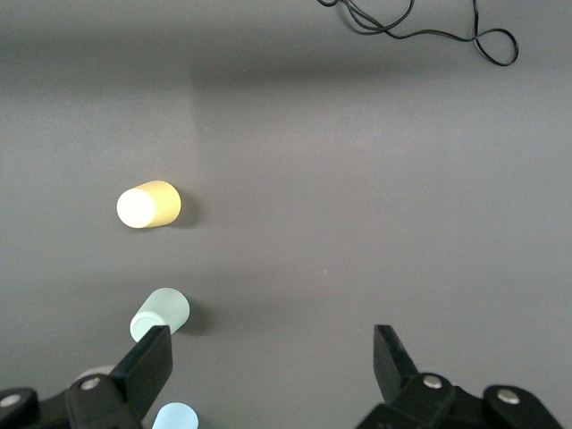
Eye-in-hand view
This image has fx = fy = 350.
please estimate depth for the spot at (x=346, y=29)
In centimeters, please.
~54.3 centimeters
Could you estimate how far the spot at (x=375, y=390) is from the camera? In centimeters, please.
~62.3 centimeters
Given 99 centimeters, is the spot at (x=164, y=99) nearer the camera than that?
yes
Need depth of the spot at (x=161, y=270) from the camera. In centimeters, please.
~59.2 centimeters
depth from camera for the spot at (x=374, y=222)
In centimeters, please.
~58.3 centimeters
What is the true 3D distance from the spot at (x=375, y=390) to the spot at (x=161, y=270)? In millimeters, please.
~439 millimeters
